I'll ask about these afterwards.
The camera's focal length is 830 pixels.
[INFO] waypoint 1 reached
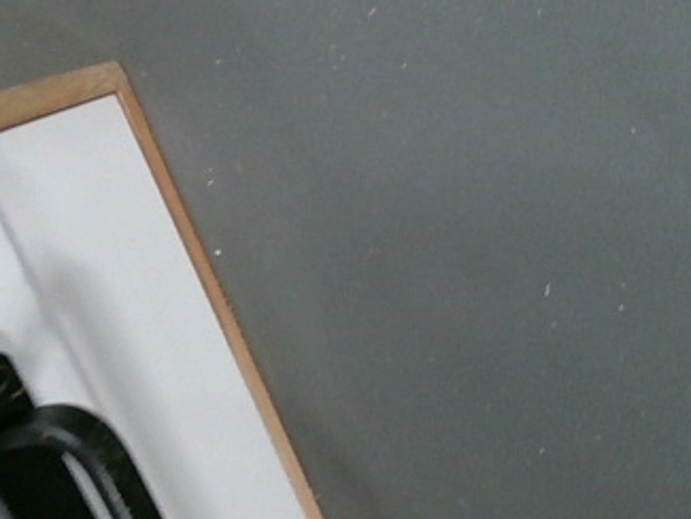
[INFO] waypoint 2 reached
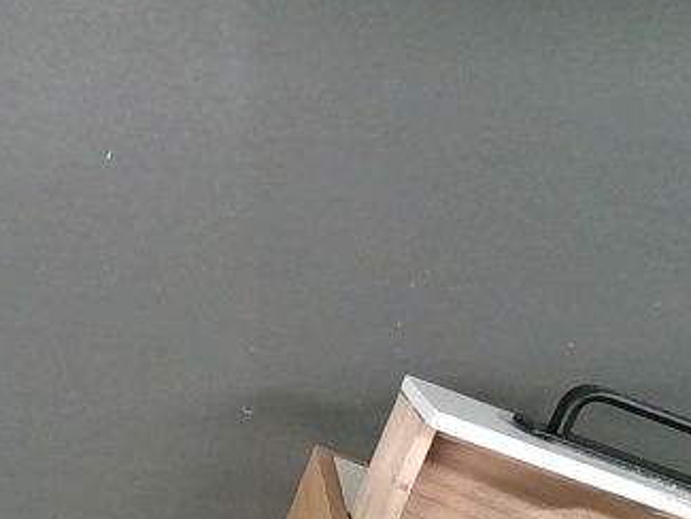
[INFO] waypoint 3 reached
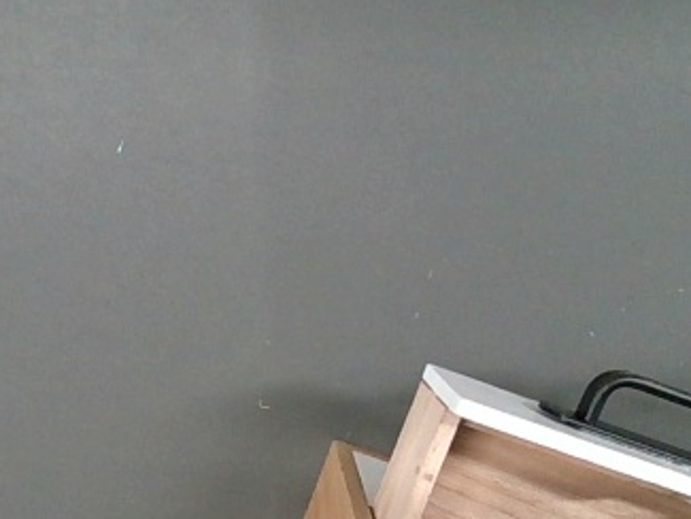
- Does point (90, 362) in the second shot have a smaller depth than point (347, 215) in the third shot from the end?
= No.
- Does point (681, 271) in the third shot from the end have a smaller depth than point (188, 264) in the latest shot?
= Yes.
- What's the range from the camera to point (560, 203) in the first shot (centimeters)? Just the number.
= 31.7
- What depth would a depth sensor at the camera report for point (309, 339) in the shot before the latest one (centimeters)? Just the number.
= 58.6
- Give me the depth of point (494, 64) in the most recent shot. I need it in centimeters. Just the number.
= 57.1
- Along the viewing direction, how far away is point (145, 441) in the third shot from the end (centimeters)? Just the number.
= 27.4
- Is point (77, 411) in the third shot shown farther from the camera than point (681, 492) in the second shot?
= Yes.
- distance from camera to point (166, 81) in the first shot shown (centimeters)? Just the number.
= 33.7
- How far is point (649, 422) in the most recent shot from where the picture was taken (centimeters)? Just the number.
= 60.8
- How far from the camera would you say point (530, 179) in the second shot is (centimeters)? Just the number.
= 59.1
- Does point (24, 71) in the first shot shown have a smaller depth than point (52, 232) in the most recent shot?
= Yes.
